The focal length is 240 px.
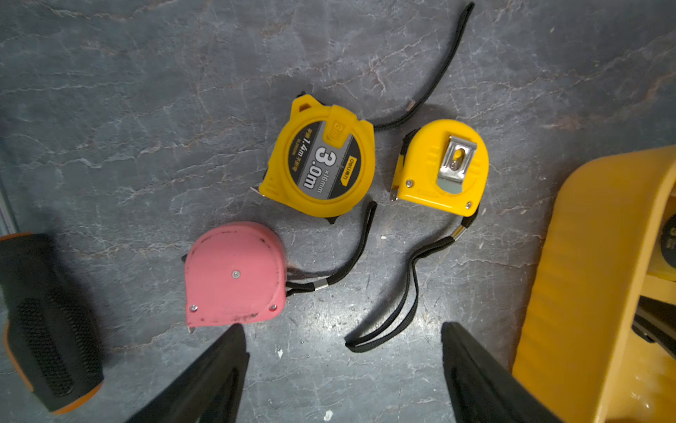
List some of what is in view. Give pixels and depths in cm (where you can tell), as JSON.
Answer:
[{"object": "bare grey floor", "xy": [109, 110], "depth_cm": 14.5}, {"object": "black-and-orange handle", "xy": [47, 323]}, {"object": "pink tape measure", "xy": [234, 272], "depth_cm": 14.2}, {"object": "clip-backed yellow tape measure", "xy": [441, 164], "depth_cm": 14.7}, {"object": "storage box", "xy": [585, 275], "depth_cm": 15.2}]

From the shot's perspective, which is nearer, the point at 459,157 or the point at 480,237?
the point at 459,157

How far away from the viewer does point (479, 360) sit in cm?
7.3

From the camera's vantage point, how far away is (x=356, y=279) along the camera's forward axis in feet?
0.563

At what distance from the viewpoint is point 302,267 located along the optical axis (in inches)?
6.57

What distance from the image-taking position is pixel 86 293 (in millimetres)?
152

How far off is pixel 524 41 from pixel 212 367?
255 mm

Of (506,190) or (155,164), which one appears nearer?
(155,164)

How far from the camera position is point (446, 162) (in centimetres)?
14.7

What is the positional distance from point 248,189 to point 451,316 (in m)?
0.175

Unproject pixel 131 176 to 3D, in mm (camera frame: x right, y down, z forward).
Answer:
(-134, -17, 150)

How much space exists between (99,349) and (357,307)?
0.570 ft

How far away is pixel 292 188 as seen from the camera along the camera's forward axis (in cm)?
13.1

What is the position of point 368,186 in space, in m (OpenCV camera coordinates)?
(0.016, -0.010, 0.137)

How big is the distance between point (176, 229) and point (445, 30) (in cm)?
22.3

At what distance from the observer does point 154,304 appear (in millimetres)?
157

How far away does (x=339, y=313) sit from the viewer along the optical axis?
0.172 metres
